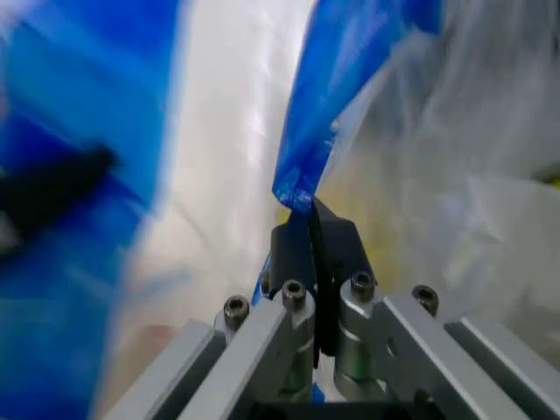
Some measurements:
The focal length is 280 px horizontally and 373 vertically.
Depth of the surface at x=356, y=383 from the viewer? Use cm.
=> about 9.3 cm
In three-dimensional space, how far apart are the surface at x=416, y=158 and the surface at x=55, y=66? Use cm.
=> about 15.9 cm
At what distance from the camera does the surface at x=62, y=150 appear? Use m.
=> about 0.100 m
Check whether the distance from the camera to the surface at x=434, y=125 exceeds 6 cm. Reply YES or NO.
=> YES
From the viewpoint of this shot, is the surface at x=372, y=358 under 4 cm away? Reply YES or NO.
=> NO
